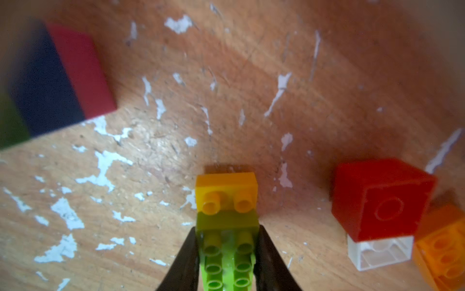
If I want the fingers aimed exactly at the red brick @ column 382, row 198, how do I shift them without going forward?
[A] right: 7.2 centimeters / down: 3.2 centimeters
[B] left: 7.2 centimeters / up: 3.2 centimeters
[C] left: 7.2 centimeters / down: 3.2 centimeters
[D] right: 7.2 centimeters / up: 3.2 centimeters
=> D
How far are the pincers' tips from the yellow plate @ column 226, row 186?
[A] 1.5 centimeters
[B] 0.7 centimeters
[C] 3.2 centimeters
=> C
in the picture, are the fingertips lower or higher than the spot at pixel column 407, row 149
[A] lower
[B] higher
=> A
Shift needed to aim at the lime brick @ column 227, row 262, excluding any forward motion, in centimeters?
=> left: 0.0 centimeters / down: 0.6 centimeters
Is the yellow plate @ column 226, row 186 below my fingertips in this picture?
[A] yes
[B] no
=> B
